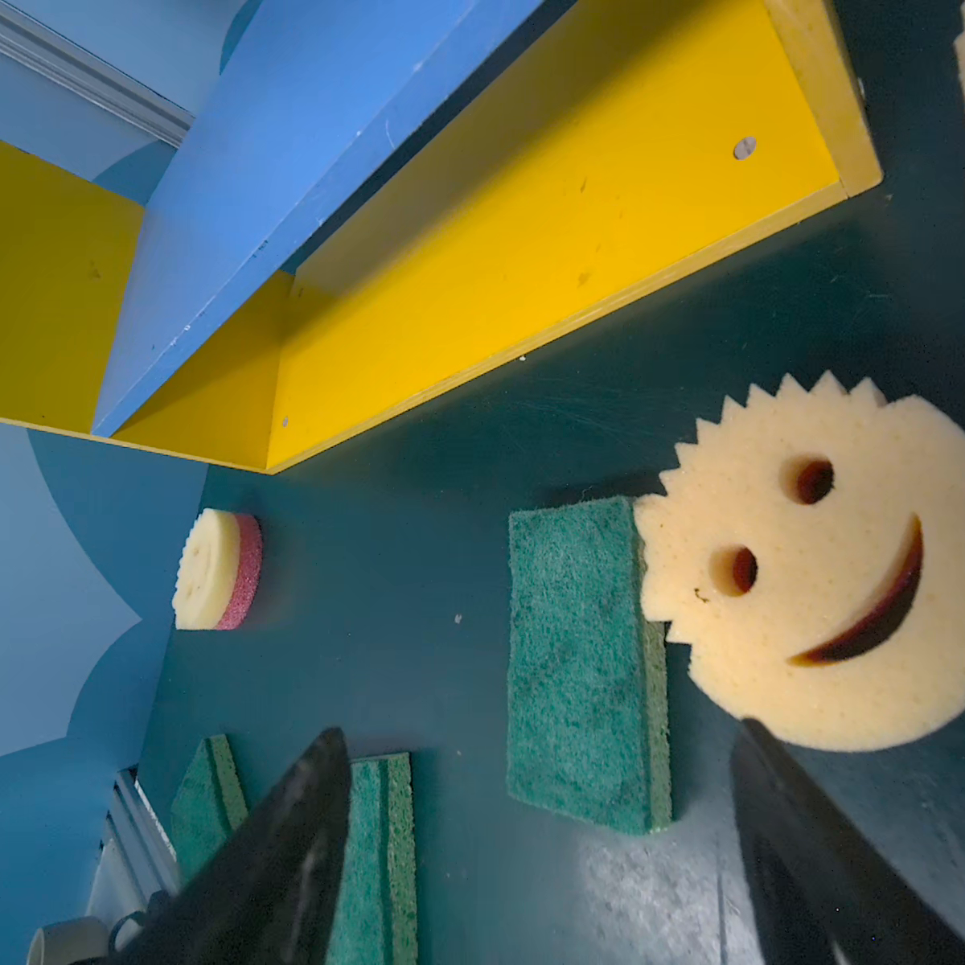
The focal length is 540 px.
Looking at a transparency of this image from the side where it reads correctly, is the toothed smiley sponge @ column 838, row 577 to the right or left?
Right.
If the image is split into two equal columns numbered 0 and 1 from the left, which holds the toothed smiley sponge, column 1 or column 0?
Column 1.
